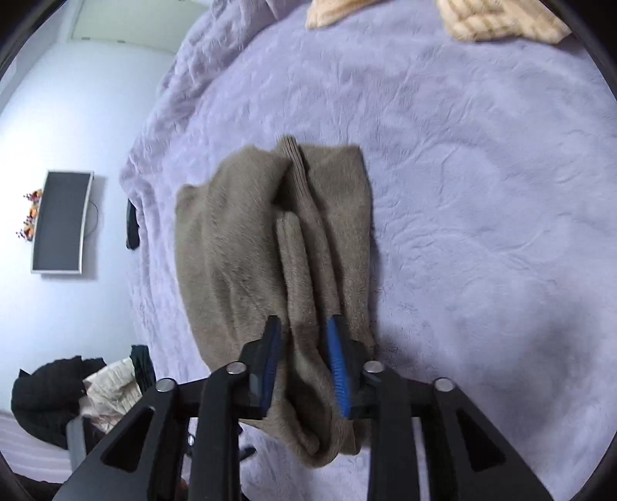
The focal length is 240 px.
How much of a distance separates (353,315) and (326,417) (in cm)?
7.5

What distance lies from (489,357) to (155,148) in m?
0.742

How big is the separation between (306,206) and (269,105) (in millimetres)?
175

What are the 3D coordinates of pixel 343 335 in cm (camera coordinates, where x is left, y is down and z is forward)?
(-1.8, 3.2, 9.9)

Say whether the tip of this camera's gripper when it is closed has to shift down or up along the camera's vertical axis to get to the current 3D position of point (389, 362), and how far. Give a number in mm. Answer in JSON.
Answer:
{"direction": "down", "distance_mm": 31}

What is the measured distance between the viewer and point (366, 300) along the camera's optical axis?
5.94 inches

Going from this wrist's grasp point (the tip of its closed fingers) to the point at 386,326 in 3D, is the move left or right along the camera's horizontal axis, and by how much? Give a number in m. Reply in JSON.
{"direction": "right", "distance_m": 0.055}

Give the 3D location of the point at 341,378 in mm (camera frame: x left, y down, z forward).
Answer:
(-14, 43, 81)

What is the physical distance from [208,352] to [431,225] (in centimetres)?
23.1

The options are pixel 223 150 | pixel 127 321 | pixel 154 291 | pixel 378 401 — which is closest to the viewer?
pixel 378 401

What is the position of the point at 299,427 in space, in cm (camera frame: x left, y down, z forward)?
(0.2, 11.6, 13.8)

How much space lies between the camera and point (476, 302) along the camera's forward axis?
0.109 m

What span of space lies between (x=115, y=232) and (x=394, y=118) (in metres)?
1.776

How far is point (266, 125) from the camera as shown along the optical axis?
24.1 cm

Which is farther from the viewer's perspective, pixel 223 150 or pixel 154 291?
pixel 154 291

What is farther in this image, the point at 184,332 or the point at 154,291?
the point at 154,291

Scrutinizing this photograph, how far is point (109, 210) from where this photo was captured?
4.062 feet

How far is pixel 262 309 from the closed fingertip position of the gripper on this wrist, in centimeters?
4.1

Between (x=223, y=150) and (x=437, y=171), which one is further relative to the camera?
(x=223, y=150)

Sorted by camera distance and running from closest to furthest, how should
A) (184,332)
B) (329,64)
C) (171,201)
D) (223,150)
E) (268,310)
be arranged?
1. (268,310)
2. (329,64)
3. (223,150)
4. (184,332)
5. (171,201)

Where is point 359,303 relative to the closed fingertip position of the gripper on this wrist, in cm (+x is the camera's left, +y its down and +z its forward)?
(-3.5, -1.1, 1.9)

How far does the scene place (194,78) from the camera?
39.8 centimetres

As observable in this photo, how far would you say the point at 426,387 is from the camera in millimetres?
68

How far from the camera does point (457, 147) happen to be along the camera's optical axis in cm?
11.5

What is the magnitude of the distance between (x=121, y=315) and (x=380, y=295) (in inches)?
67.35

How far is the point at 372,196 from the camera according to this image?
158 millimetres

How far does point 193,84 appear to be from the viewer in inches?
16.02
